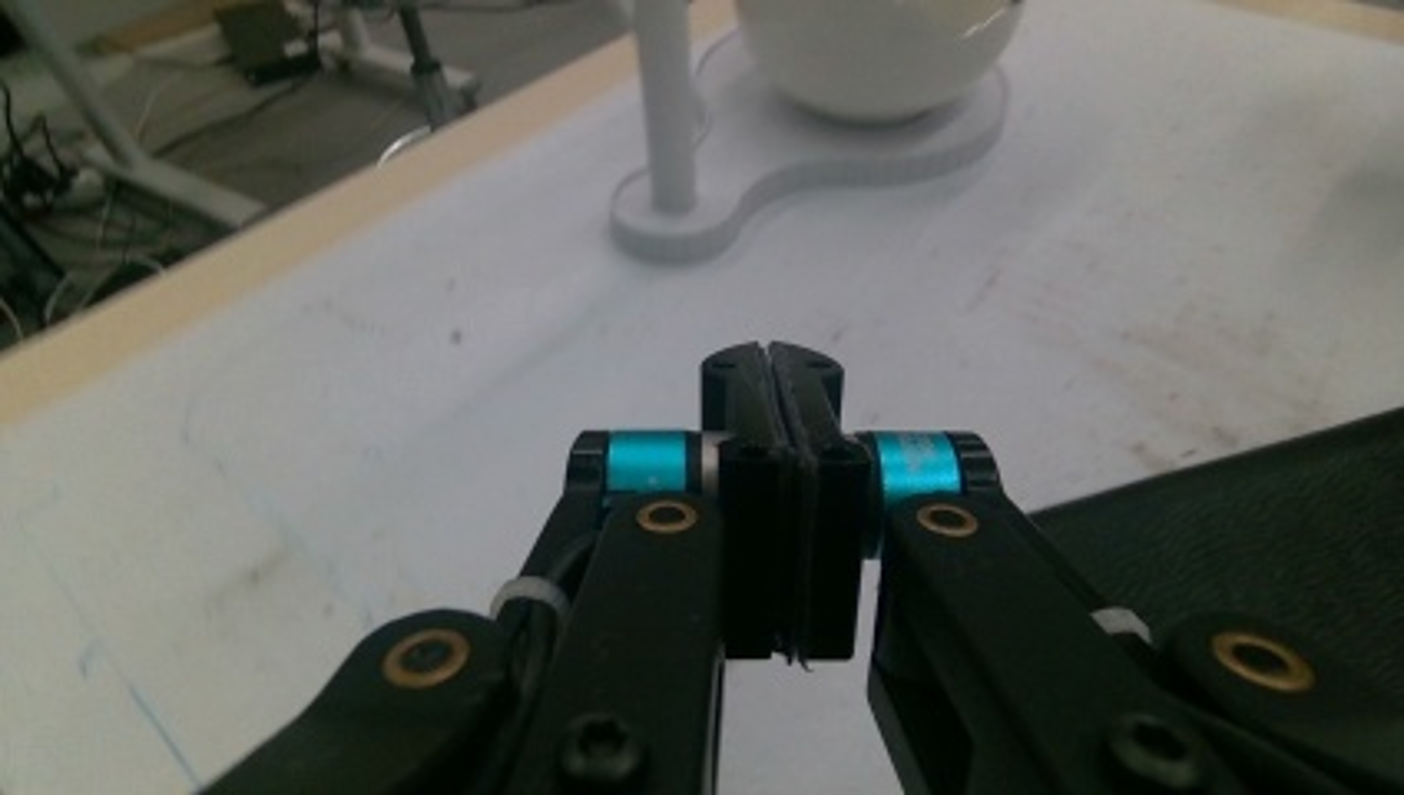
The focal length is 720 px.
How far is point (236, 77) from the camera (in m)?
1.787
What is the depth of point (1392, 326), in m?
0.280
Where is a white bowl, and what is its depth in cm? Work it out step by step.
Position in the image: (869, 57)
Opposite edges: (756, 61), (995, 61)
Size in pixels = 995 - 756 = 239 px
True size ~ 10.8 cm
Distance from the camera = focal length * true size / size in pixels = 720 * 10.8 / 239 = 32.5 cm
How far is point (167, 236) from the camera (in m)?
1.364
